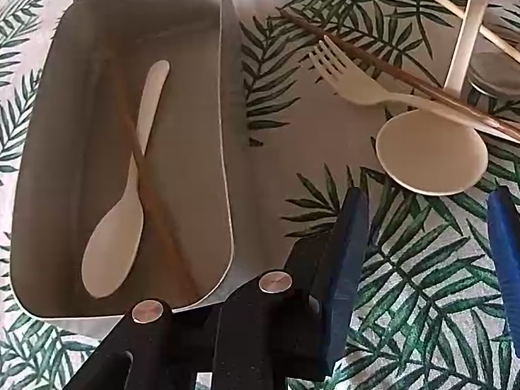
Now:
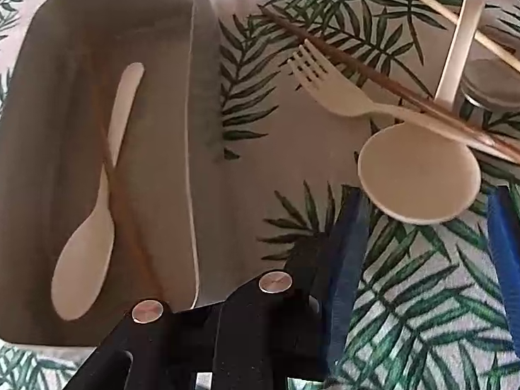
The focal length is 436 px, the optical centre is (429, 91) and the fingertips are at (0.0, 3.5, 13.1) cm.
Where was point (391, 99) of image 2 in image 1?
[403, 88]
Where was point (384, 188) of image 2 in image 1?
[400, 167]
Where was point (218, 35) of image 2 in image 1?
[239, 36]
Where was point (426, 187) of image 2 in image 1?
[439, 166]
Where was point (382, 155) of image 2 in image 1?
[397, 139]
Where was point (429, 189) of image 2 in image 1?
[441, 168]
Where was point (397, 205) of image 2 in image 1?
[413, 181]
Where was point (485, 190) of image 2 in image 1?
[490, 174]
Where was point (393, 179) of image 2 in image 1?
[408, 159]
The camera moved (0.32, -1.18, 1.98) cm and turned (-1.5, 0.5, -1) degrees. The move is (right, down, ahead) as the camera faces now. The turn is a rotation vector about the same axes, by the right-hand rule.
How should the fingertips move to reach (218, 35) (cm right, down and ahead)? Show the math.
In image 1: (239, 36)
Lens distortion: too large to triangulate
Estimated depth ≈ 23.9 cm
Right of the camera ≈ -12.7 cm
Down from the camera ≈ -3.3 cm
From the fingertips = (right, down, depth) − fingertips = (-12.7, -3.3, 23.9) − (0.0, 3.5, 13.1) = (-12.7, -6.8, 10.8) cm
If I closed now, would that point be between the fingertips? no
